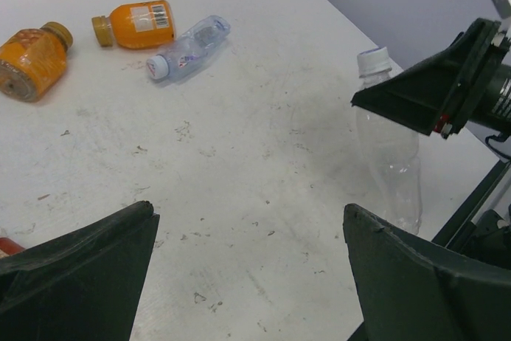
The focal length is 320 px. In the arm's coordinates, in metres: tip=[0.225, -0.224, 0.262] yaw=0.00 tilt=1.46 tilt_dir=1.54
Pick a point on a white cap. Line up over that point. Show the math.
White cap: pixel (374, 60)
Going straight down, the gripper lands at: (189, 304)
Offset right in the image ≈ 0.127 m
Offset up in the image ≈ 0.191 m
Image right, in the arm's axes = (cos(yaw), sin(yaw)) = (cos(0.00), sin(0.00)) = (1.000, 0.000)
Image up, in the arm's axes = (-sin(yaw), cos(yaw)) = (0.000, 1.000)
Move = offset right · image right + offset up · image up = 0.127 · (1.000, 0.000) + 0.191 · (0.000, 1.000) = (0.127, 0.191) m
New position = tip + move = (0.225, -0.224) + (0.127, 0.191) = (0.352, -0.033) m
Distance to move = √(0.127² + 0.191²) = 0.229 m
Already lined up (within 0.02 m)? 0.229 ≥ 0.02, so no
